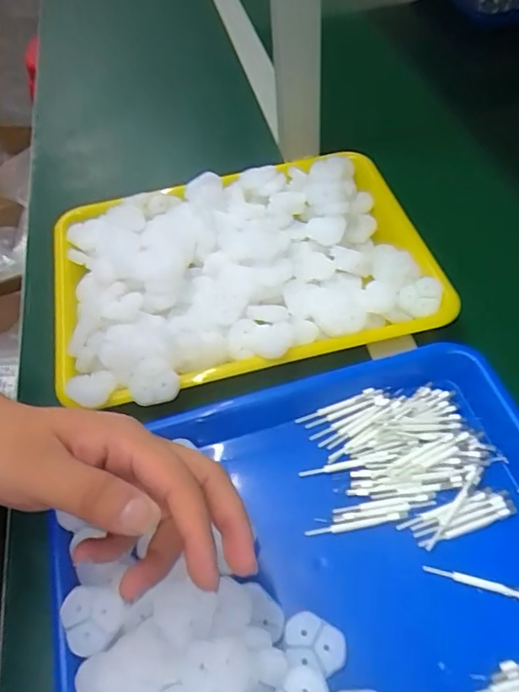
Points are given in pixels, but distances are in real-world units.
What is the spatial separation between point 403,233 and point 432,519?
0.269 meters

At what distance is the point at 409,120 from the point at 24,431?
0.795m

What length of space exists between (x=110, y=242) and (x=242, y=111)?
536 millimetres

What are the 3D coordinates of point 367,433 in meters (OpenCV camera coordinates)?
(0.080, 0.064, 0.392)

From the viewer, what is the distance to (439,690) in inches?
12.00

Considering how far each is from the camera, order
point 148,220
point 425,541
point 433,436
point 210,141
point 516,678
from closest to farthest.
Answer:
1. point 516,678
2. point 425,541
3. point 433,436
4. point 148,220
5. point 210,141

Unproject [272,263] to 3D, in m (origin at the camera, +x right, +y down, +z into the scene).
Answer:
(0.011, -0.072, 0.465)

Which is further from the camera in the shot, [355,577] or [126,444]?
[355,577]

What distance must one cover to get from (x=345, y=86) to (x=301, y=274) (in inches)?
20.92

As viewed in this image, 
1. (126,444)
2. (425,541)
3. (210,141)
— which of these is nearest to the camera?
(126,444)

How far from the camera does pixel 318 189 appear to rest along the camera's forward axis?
495mm

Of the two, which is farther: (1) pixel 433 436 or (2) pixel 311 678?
(1) pixel 433 436

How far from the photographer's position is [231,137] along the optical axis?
1.045 m

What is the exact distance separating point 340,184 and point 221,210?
112 millimetres

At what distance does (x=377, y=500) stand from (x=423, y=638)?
0.086 metres

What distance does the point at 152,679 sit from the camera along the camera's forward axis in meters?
0.283

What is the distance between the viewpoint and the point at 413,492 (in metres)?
0.367

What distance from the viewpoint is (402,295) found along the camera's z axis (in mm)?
450

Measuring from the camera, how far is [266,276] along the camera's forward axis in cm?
45.6

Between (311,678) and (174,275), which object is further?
(174,275)

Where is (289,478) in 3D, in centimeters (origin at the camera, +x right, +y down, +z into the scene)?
(2.2, 9.5, 38.4)

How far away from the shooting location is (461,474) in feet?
1.215

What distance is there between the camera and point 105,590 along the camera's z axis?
31.8 centimetres
